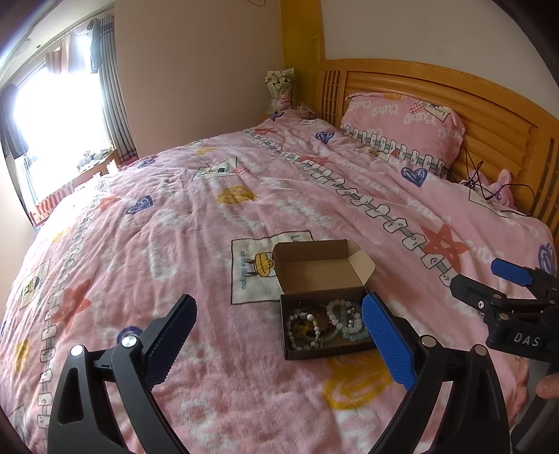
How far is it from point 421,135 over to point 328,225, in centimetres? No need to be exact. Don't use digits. Sixty-five centimetres.
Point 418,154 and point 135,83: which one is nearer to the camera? Point 418,154.
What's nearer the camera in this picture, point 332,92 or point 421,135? Point 421,135.
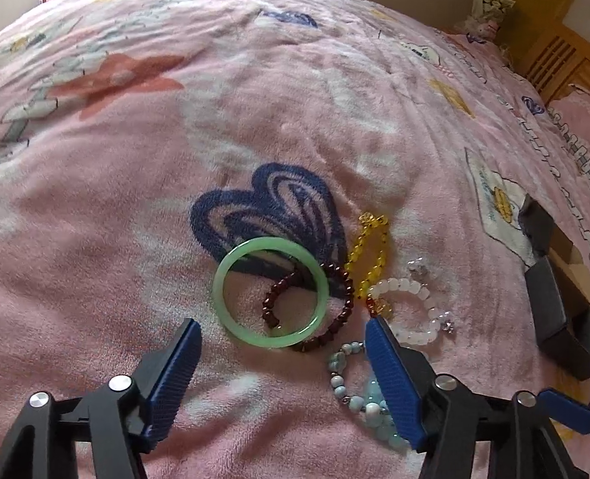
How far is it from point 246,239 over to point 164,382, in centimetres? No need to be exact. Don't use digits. Fourteen centimetres.
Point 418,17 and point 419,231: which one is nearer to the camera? Point 419,231.
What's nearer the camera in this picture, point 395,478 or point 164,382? Point 164,382.
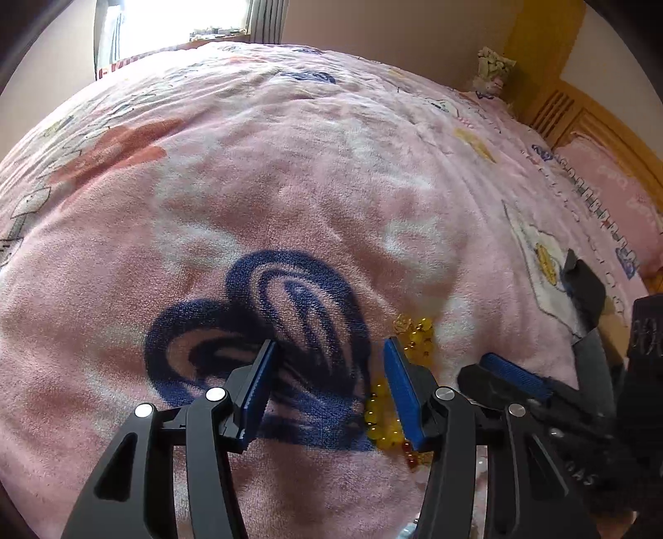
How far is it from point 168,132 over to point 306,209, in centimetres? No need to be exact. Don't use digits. Twenty centimetres.
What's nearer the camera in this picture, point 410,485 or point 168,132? Point 410,485.
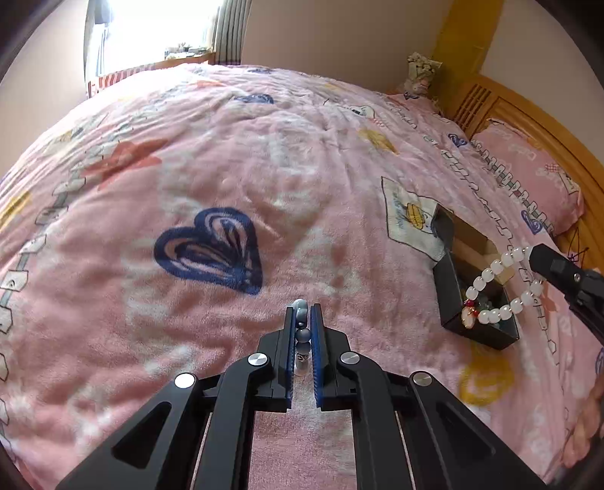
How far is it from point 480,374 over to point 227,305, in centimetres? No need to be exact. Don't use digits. Thirty-two centimetres.
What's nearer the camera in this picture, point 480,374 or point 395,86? Point 480,374.
